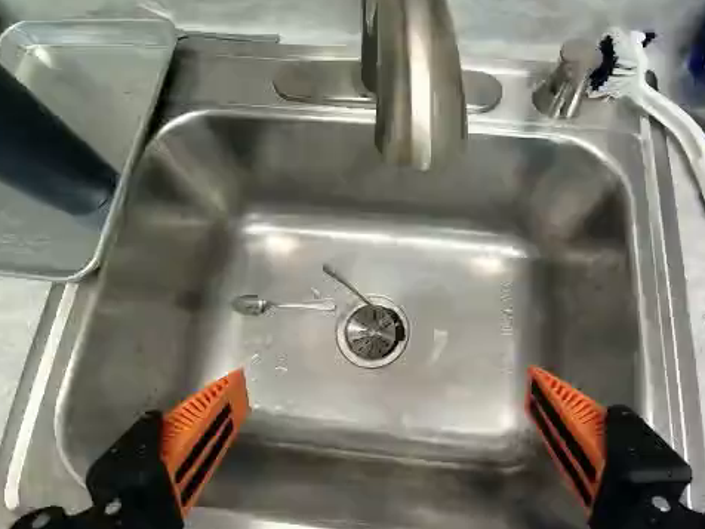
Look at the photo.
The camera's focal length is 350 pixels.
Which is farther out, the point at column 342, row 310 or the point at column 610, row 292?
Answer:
The point at column 342, row 310.
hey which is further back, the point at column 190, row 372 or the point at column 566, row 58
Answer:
The point at column 190, row 372.
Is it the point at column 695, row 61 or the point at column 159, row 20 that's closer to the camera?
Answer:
The point at column 695, row 61.
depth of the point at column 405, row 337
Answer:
52.1 cm.
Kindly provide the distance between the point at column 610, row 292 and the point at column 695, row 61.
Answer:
27.0 cm.
